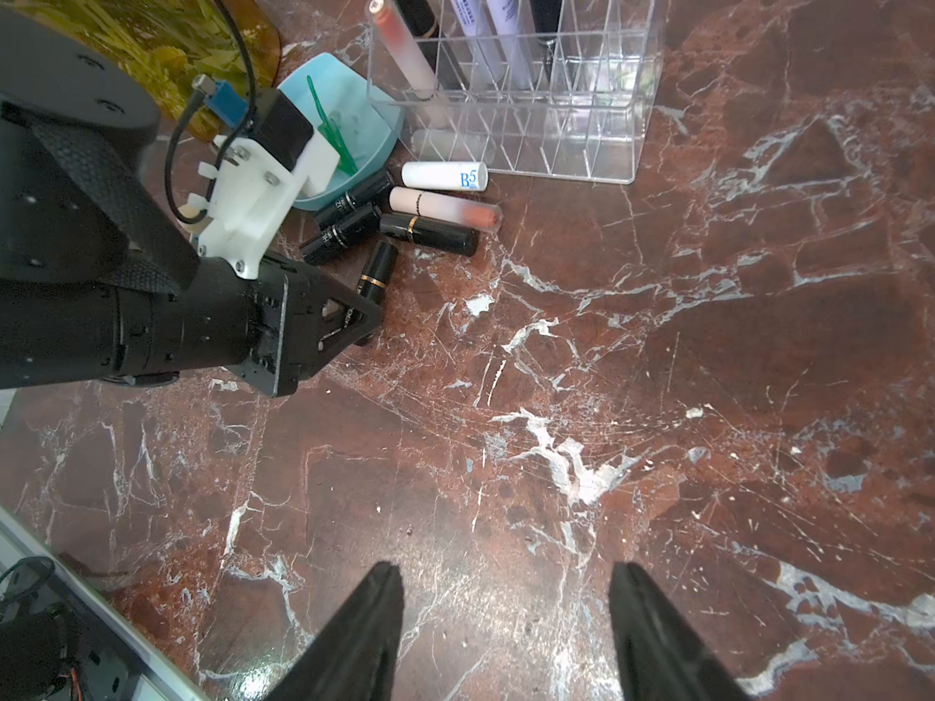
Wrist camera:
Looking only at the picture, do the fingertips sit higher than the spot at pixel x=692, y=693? Yes
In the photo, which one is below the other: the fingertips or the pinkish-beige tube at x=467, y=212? The fingertips
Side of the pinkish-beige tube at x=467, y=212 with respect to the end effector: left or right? Left
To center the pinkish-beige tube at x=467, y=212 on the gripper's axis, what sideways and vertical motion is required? Left by 0.029 metres; up by 0.044 metres
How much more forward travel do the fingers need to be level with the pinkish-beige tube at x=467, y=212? 0.240 metres
